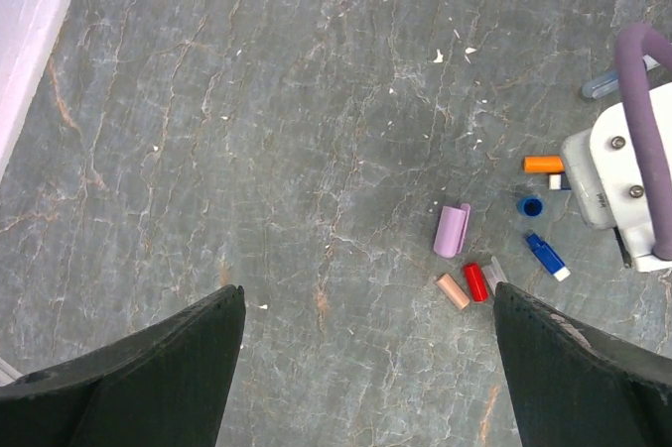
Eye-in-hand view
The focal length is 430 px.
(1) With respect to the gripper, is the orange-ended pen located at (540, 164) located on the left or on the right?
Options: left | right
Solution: right
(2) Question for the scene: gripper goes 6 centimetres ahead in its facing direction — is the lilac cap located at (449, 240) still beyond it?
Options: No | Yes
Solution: Yes
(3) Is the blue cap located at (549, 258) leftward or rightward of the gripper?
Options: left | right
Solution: right
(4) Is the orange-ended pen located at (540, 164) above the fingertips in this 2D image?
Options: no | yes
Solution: yes
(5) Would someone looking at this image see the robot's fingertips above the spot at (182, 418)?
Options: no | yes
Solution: yes
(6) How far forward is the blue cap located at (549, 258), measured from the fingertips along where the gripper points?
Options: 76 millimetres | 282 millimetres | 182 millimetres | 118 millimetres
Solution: 118 millimetres
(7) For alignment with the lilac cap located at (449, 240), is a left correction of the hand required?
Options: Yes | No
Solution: No
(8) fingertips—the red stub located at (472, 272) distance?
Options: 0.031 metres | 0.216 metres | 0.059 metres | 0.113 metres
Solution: 0.216 metres
